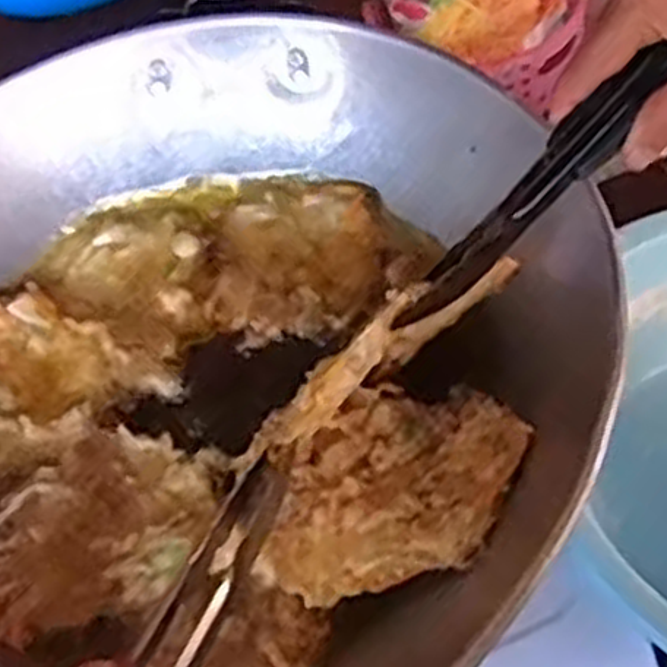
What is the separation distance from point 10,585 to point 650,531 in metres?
0.32

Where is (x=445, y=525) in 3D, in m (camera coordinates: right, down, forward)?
(0.047, 0.077, 0.442)

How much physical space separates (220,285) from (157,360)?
1.91 inches

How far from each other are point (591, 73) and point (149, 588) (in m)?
0.29

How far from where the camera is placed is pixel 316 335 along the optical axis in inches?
20.97

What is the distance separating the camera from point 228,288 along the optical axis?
1.829 feet

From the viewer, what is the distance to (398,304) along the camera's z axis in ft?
1.47

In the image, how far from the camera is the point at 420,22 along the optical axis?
99.4cm

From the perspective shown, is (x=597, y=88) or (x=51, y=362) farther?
(x=51, y=362)

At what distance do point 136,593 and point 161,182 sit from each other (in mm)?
230

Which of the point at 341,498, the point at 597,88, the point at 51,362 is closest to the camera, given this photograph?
the point at 597,88

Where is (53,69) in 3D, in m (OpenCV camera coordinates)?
(-0.149, -0.144, 0.582)

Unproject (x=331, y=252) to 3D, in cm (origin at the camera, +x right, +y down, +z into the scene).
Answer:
(0.0, -4.4, 55.9)

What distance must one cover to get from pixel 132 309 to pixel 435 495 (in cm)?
19.7

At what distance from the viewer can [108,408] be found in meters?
0.53

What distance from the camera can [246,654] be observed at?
45.4cm

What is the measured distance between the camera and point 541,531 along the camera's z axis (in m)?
0.46

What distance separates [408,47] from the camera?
534 millimetres

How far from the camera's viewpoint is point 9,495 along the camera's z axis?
1.715ft

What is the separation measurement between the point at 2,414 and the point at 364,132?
0.23 m

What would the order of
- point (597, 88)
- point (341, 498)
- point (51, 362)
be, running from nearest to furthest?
point (597, 88)
point (341, 498)
point (51, 362)

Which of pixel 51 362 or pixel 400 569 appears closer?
pixel 400 569
